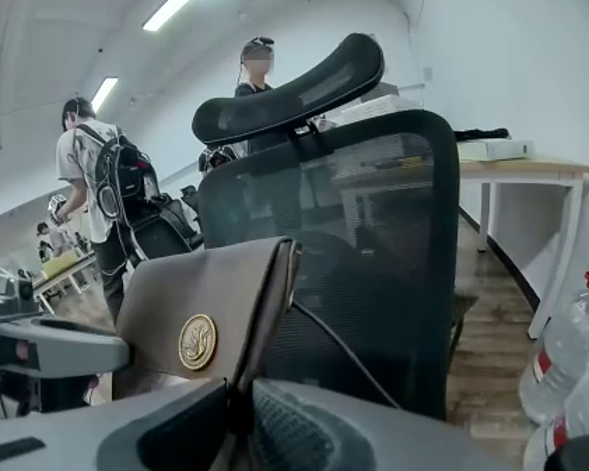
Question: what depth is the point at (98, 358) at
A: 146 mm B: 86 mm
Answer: B

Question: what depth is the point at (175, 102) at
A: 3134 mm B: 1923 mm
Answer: A

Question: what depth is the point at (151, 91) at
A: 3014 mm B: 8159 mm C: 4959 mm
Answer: A

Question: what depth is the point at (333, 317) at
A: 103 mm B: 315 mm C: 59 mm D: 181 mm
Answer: B

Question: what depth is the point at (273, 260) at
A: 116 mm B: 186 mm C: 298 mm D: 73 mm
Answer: A

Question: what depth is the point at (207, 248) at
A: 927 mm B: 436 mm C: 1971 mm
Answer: B

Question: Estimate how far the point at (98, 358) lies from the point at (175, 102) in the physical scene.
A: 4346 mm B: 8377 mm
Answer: A

